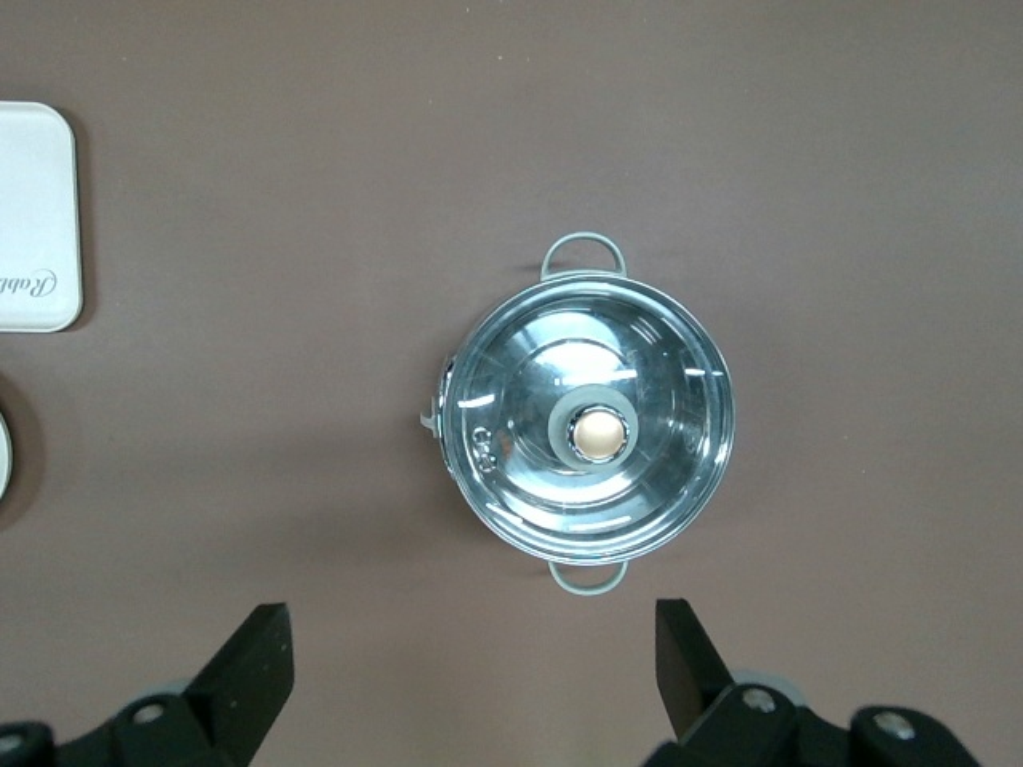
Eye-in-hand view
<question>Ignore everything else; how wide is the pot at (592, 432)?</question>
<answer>25.6 cm or so.</answer>
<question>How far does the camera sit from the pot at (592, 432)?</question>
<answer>Maybe 46.7 cm.</answer>
